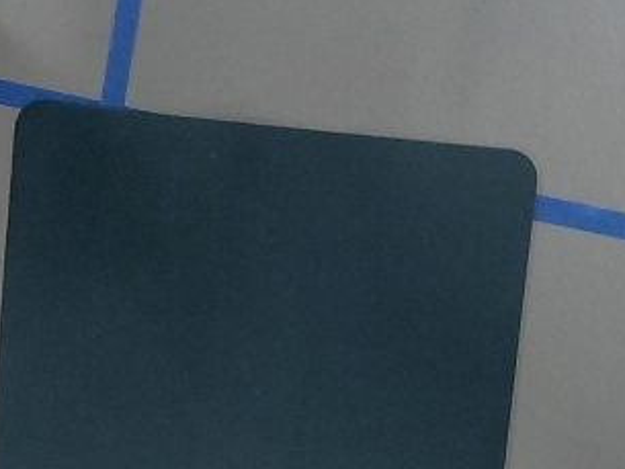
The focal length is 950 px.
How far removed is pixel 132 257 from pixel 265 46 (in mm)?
100

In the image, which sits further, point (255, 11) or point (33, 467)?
point (33, 467)

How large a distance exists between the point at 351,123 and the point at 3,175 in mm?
144

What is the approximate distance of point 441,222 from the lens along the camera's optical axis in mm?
363

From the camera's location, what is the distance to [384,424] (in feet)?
1.217

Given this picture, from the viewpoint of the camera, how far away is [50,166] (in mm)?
389

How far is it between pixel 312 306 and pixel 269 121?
7.4 cm

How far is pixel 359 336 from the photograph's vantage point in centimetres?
37.1

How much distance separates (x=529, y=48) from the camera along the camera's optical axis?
1.165ft

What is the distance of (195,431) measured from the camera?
38.4 centimetres

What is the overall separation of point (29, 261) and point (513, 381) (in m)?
0.200

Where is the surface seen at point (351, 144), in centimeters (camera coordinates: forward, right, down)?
(36.7, 1.5, -3.5)

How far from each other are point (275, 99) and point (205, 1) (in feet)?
0.155

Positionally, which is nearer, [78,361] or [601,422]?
[601,422]

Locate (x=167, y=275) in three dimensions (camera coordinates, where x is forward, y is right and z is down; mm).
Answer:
(383, -58, 17)

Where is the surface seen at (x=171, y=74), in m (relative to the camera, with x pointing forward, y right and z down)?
(0.379, -0.056, -0.063)

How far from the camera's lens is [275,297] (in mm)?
376

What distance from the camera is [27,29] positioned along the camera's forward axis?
388 millimetres

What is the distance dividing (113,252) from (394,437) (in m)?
0.134

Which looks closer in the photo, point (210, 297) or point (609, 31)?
point (609, 31)

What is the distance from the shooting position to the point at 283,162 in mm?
373
